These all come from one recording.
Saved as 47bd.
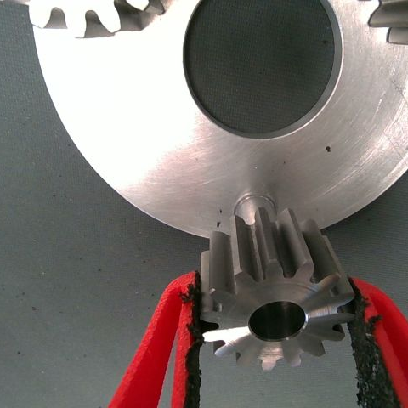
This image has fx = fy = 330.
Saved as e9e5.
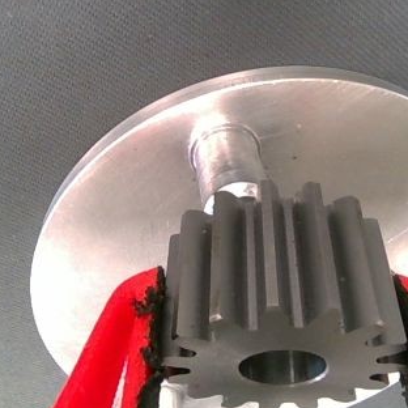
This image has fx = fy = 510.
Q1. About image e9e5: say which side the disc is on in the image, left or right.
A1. right

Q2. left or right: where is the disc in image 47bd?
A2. left

